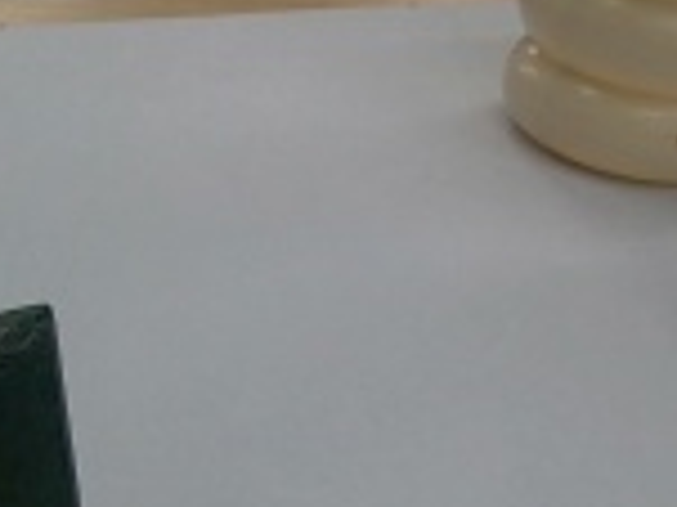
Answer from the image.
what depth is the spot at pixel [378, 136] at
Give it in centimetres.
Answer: 36.4
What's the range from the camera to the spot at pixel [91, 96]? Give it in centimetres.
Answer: 37.0
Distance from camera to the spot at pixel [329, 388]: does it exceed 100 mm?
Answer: yes
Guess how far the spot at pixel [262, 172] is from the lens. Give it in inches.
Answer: 13.0
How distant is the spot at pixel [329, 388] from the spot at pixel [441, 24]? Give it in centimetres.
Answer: 29.7
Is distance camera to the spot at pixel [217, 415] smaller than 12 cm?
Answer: no
